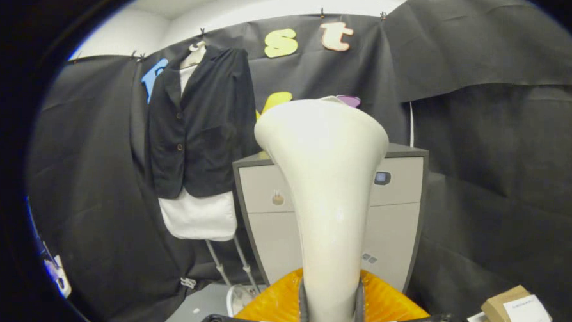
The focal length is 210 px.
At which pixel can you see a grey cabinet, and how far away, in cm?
(397, 210), 50.7 cm

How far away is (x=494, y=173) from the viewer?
0.399m

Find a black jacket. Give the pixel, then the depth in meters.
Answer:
[201,123], 0.659 meters

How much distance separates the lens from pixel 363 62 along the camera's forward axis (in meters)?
1.006

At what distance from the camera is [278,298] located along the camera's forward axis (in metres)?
0.088

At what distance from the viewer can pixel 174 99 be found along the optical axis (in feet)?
2.112

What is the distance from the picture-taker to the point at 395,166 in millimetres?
485

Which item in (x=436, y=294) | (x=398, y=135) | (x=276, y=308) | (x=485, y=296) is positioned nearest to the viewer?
(x=276, y=308)

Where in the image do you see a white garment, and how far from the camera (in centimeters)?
(199, 214), 65.7 centimeters

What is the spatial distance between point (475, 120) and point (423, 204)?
413mm

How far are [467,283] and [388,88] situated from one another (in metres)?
1.189

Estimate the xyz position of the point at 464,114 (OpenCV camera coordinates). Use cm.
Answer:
(62.9, -23.1, 52.7)

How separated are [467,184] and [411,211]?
0.317 m

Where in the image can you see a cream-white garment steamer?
[329,171]

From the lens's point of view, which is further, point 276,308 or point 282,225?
point 282,225

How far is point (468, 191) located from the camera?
531 millimetres

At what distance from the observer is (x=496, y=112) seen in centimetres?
36.8

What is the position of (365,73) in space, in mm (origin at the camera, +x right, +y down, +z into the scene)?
(418, -597, 1032)

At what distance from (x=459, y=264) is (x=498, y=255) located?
0.719 ft

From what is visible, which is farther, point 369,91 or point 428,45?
point 369,91

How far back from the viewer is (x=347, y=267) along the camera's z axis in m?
0.097
